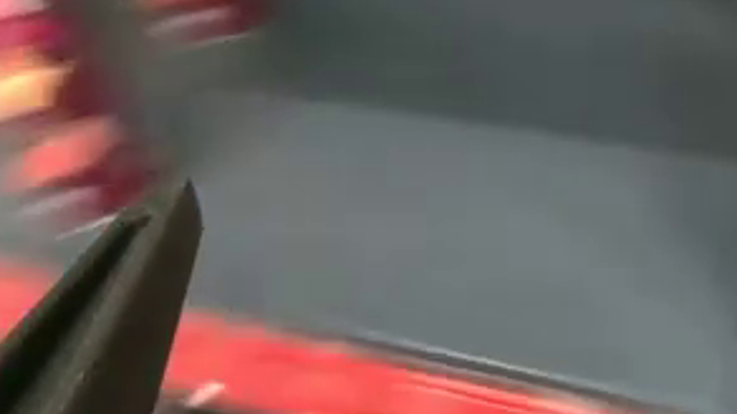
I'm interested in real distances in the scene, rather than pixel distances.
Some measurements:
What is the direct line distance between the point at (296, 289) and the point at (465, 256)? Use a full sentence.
The real-world distance between the point at (296, 289) and the point at (465, 256) is approximately 7.7 cm.
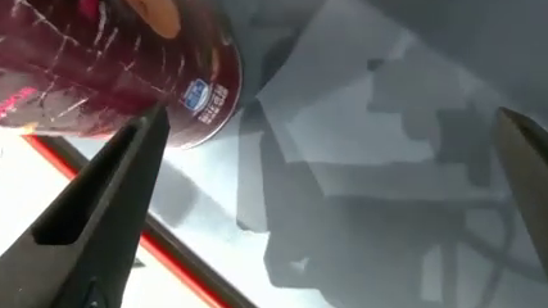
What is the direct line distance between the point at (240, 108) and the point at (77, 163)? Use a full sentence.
The real-world distance between the point at (240, 108) and the point at (77, 163) is approximately 8.7 cm.
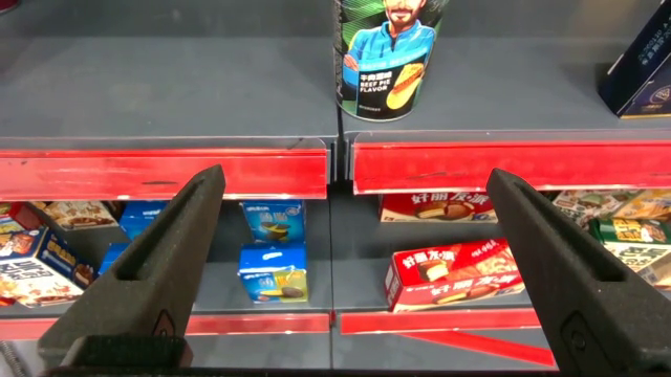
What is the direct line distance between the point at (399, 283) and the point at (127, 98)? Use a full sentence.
The real-world distance between the point at (399, 283) and the point at (127, 98) is approximately 37.7 cm.
